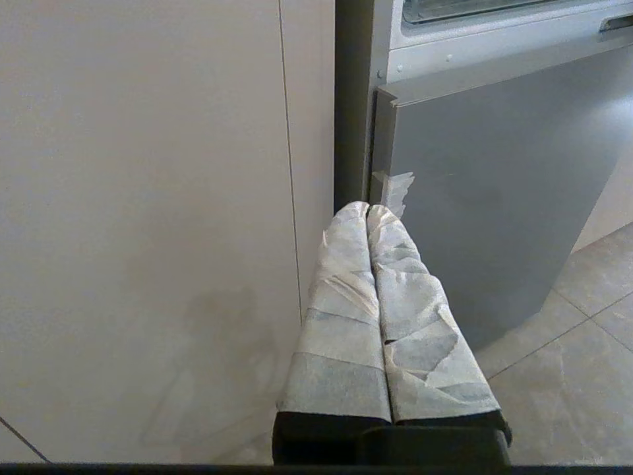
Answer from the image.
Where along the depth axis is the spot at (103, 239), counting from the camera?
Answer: 620 mm.
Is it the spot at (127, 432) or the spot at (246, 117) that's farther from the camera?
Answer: The spot at (127, 432).
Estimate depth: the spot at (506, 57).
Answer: 700 mm.
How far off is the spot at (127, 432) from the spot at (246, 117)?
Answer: 708 mm.
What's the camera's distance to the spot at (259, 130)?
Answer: 640 mm.
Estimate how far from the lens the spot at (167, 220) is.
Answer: 653 mm.
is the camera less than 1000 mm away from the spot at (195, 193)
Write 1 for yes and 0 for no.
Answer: 1
